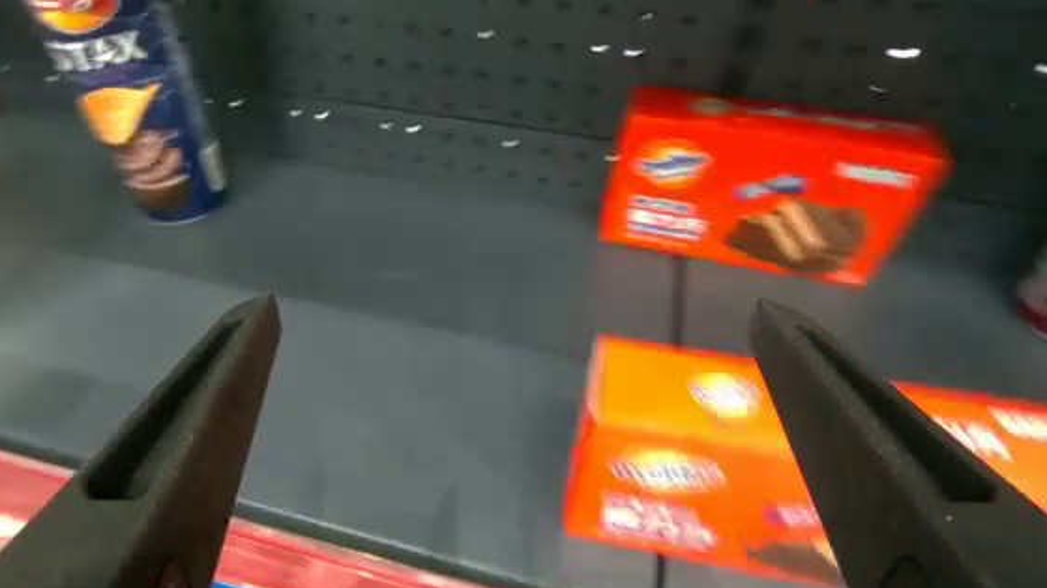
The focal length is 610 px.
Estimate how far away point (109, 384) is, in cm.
34.2
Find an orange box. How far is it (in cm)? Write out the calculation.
Position in the image: (783, 188)
Edges: (620, 157), (917, 211)
Apparent size = √((917 - 620)² + (211 - 157)²) = 302 px
Real size ≈ 18.1 cm
Distance = focal length · real size / apparent size = 610 · 18.1 / 302 = 36.6 cm
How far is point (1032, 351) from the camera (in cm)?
37.1
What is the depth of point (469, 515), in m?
0.299
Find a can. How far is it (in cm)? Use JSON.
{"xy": [113, 47], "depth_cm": 35.2}
